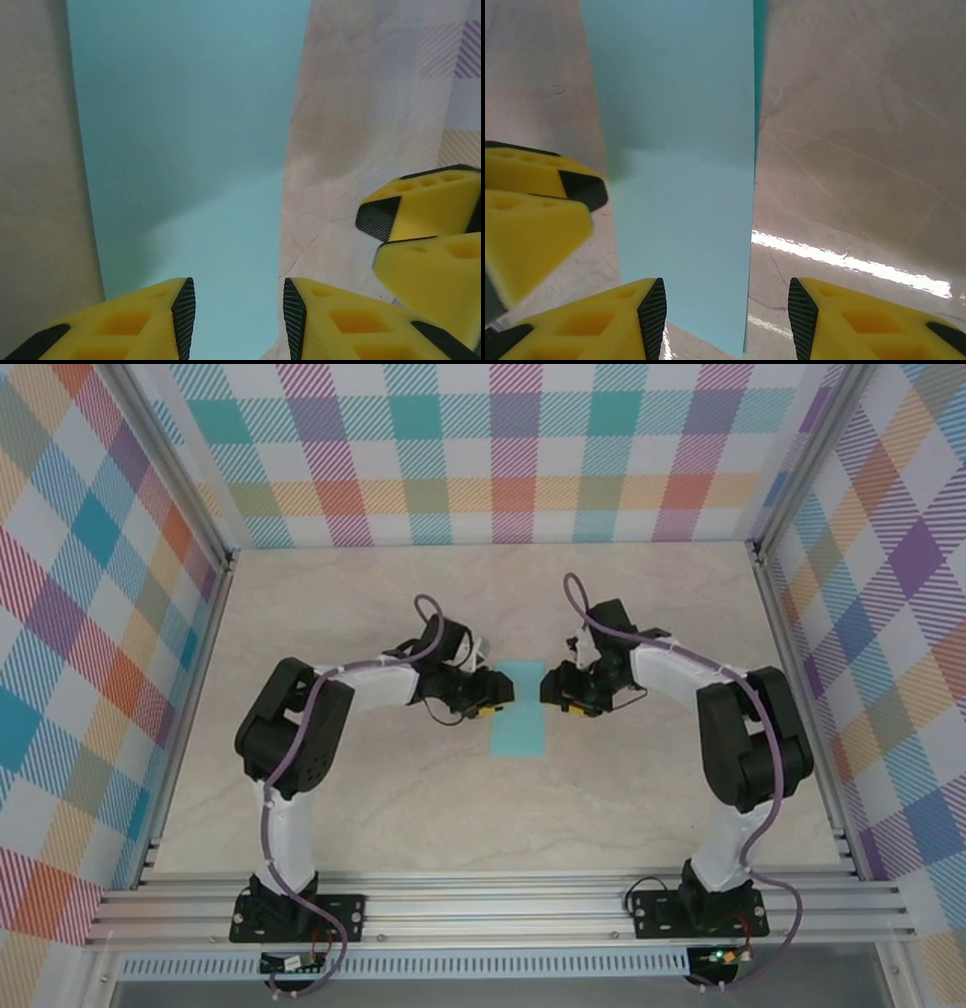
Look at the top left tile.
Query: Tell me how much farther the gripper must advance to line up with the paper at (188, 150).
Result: 0.029 meters
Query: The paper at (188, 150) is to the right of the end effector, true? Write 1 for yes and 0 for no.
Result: 0
